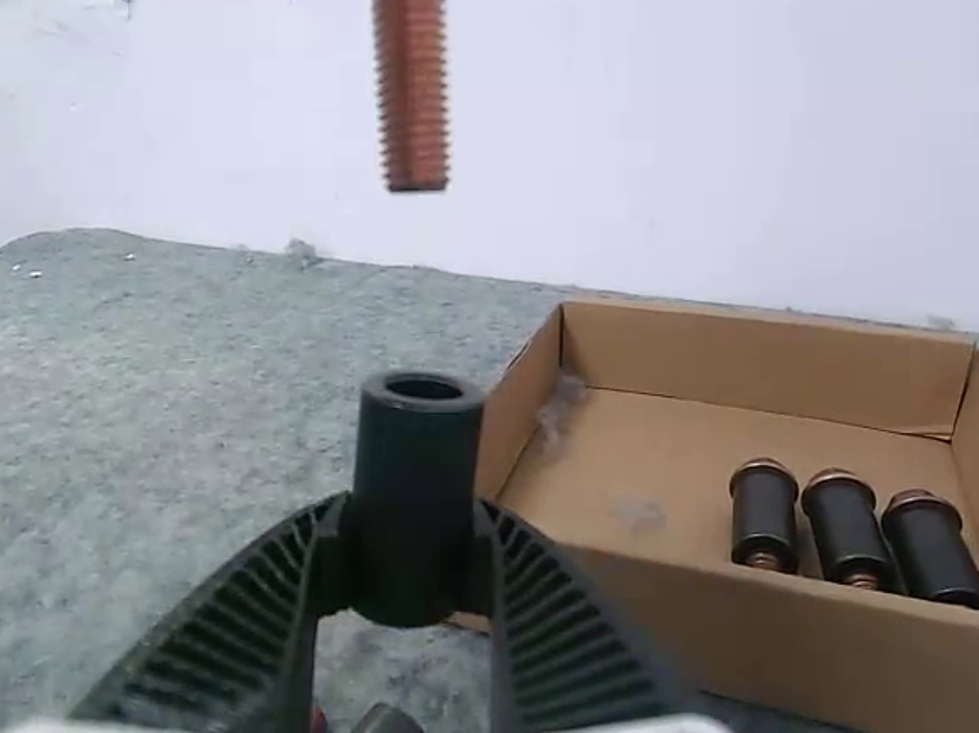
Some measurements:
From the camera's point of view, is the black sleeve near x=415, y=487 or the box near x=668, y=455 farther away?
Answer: The box
